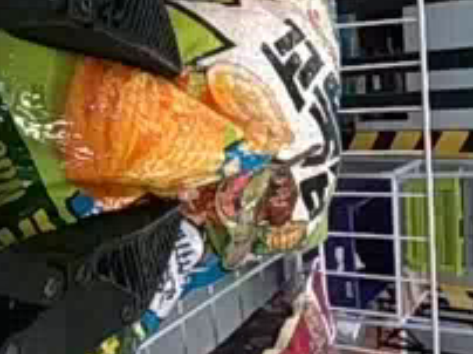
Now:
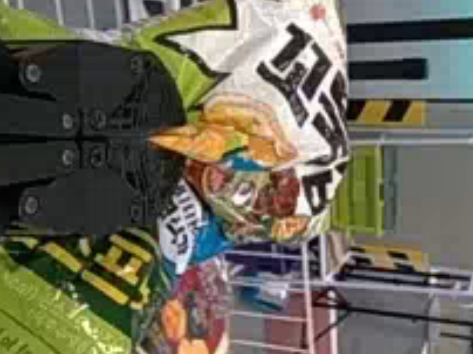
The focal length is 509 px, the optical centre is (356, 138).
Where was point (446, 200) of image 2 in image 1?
out of view
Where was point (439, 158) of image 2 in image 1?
out of view
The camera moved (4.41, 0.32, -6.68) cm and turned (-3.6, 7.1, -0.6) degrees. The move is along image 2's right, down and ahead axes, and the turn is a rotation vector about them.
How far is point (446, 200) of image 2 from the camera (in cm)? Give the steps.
In image 1: out of view, so can't triangulate
Depth by eye ≈ 207.6 cm
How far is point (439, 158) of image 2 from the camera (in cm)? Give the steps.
In image 1: out of view, so can't triangulate
Depth by eye ≈ 205.5 cm
